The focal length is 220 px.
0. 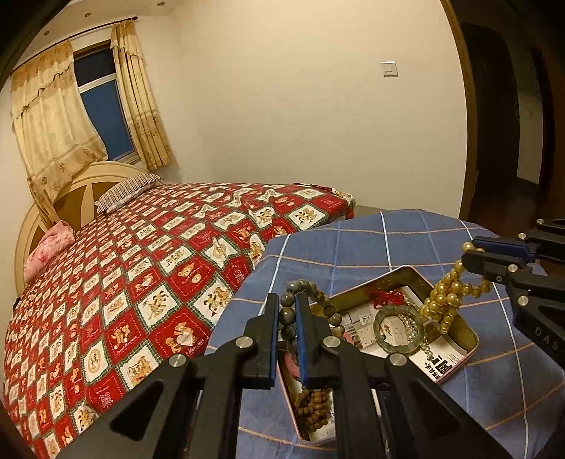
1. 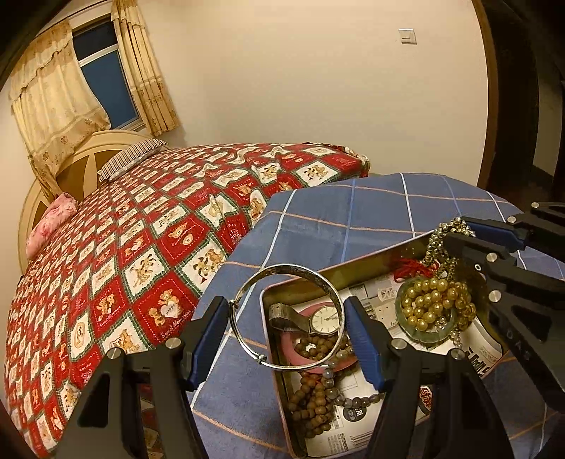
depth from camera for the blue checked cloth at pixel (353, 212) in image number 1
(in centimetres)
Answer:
30.4 centimetres.
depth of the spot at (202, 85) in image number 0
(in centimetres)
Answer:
167.1 centimetres.
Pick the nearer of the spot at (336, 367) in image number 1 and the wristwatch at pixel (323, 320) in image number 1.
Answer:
The spot at (336, 367) in image number 1.
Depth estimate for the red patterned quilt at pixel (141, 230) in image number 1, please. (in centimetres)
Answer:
42.0 centimetres.
